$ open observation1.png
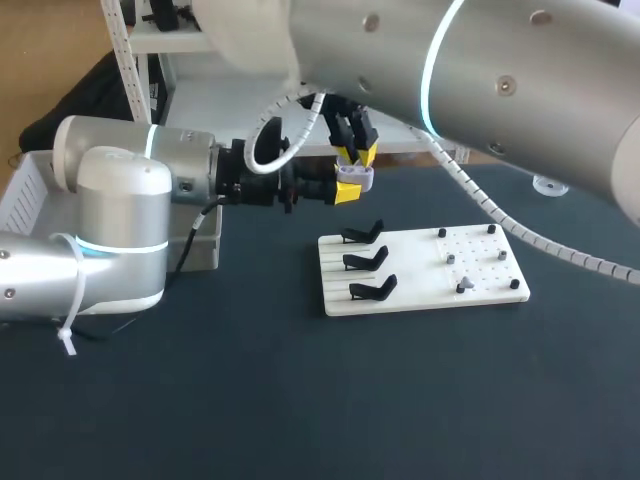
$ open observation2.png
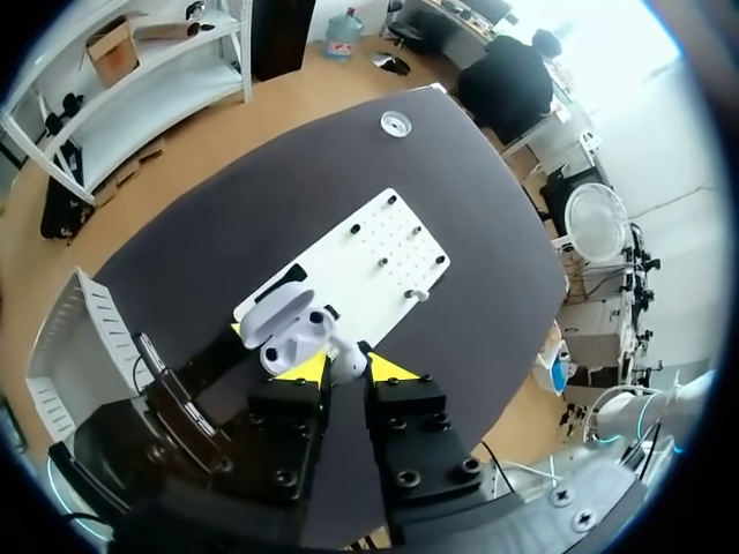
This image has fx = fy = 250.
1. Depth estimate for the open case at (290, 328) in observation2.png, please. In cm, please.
I'd say 13.2 centimeters.
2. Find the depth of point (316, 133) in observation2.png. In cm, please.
It's 36.0 centimeters away.
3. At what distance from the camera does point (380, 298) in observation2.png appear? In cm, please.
It's 33.4 centimeters away.
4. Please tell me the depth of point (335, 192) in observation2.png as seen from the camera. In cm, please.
Depth: 34.9 centimeters.
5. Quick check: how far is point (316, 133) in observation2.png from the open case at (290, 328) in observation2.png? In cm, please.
The distance is about 34.7 centimeters.
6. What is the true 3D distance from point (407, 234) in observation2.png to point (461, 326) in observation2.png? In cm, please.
That's roughly 17.7 centimeters.
